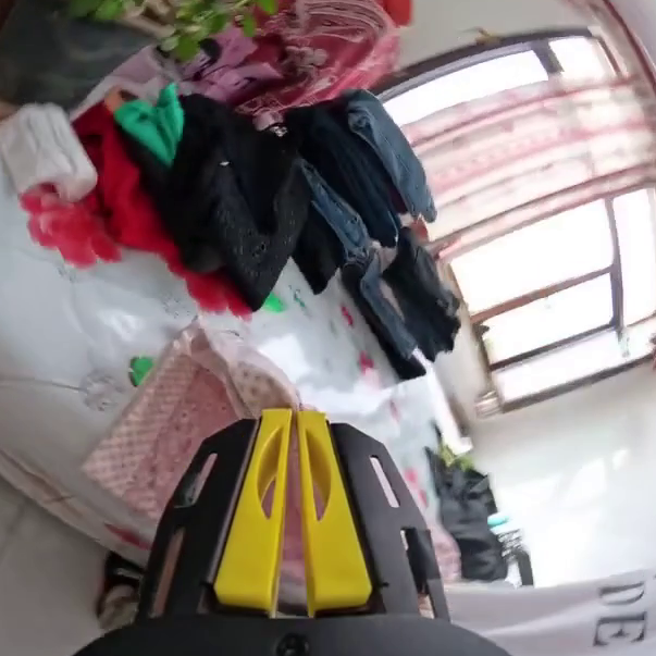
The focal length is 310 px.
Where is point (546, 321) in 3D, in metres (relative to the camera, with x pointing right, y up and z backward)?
(2.103, 0.186, -2.589)

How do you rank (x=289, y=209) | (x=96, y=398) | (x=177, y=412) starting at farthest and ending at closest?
(x=289, y=209) > (x=177, y=412) > (x=96, y=398)

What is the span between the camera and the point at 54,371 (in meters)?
0.172

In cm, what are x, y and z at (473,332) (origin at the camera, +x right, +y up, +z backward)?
(133.2, 1.5, -267.6)

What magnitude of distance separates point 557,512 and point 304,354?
256.1cm

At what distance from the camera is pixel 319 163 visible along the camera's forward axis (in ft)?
2.115

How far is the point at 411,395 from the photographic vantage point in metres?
1.206

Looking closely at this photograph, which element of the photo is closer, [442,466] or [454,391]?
[442,466]

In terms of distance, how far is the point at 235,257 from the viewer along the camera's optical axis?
0.358 meters

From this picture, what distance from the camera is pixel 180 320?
0.316 metres

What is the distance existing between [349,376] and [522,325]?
2.716m

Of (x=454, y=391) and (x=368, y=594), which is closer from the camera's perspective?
(x=368, y=594)

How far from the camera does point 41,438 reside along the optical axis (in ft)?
0.509

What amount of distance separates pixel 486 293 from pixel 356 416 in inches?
102.12

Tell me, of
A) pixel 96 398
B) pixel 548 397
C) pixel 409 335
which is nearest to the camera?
pixel 96 398

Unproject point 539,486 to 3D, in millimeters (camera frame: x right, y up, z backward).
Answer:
(1812, -1178, -1970)

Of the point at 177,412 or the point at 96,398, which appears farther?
the point at 177,412

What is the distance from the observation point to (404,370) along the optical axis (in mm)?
1092

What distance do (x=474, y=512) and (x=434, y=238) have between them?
1512 mm

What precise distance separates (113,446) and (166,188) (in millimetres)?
281

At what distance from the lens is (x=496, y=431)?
2.605 meters

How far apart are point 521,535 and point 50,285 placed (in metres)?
2.802

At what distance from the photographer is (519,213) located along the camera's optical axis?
1655 mm
